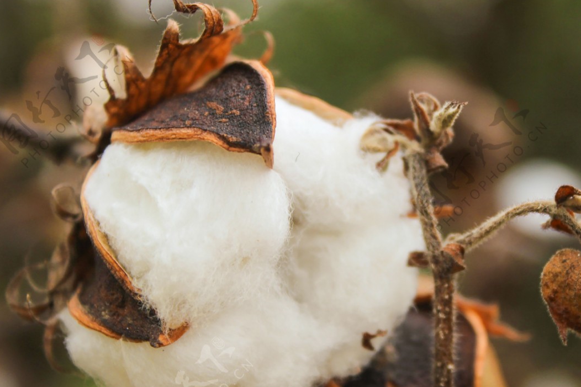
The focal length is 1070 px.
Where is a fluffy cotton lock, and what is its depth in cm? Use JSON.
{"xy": [251, 267], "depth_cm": 19.7}
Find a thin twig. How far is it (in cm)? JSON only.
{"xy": [441, 326], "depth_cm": 20.1}
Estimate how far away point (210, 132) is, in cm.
19.0
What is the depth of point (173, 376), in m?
0.201
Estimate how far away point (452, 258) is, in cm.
19.4
